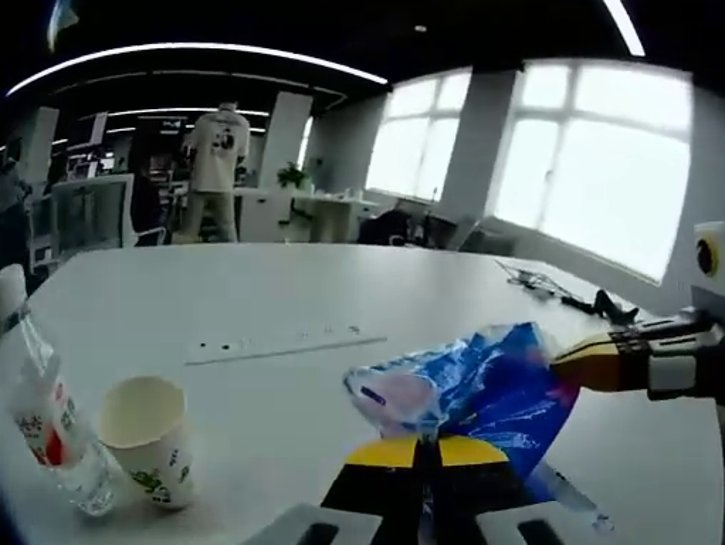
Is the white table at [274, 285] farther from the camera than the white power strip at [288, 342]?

yes

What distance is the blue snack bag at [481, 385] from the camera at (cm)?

13.5 cm

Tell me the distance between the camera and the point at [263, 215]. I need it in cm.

285.4 cm

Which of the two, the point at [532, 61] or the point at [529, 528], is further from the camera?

the point at [532, 61]

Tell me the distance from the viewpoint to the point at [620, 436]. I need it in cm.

23.9 cm

